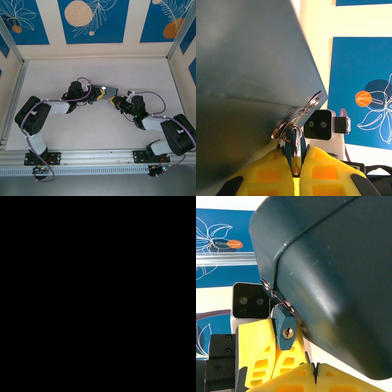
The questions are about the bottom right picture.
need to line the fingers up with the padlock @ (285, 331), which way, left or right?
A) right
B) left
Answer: B
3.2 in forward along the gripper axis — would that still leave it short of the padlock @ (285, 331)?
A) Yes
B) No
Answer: B
